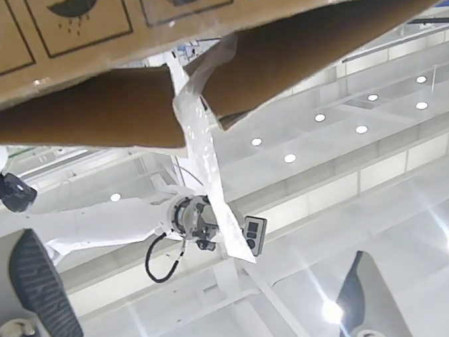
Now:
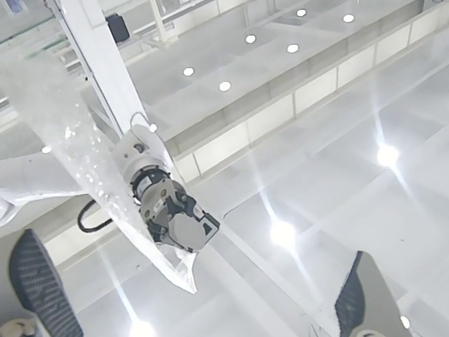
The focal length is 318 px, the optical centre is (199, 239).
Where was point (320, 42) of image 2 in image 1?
[391, 125]
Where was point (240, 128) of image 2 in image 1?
[300, 199]
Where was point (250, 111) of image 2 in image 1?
[313, 184]
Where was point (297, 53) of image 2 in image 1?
[365, 134]
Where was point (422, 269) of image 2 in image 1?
out of view
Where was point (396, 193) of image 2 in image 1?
out of view
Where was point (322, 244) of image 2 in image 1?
hidden
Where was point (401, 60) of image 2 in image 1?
out of view
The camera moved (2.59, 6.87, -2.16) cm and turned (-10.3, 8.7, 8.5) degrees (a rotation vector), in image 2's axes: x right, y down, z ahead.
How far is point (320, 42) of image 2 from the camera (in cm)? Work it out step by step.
Same point in image 1: (391, 125)
Lens distortion: too large to triangulate
Depth by eye ~ 636.1 cm
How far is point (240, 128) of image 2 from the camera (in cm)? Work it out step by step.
Same point in image 1: (300, 199)
Lens distortion: small
Corrected for the turn = (300, 199) rotated by (10.3, -8.7, -8.5) degrees = (241, 130)
Disparity in y = 130 - 128 = 2 px, too small to triangulate
Depth by eye ~ 664.6 cm
